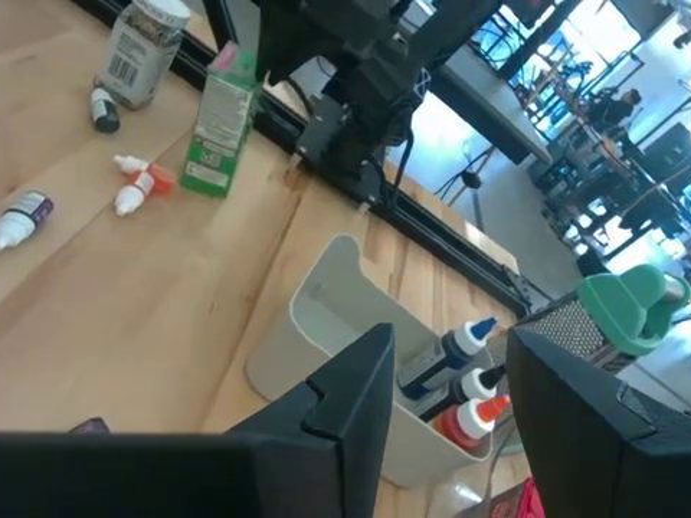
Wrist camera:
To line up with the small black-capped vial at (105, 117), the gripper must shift left.
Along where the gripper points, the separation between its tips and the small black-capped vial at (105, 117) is 0.33 meters.
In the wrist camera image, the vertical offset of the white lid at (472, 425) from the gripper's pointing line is 0.18 meters down.
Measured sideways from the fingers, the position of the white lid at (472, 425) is 0.03 meters right.
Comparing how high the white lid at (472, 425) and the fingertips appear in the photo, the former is lower.
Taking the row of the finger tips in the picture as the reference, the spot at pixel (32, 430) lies below it.
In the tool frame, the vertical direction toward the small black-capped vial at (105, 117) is up.
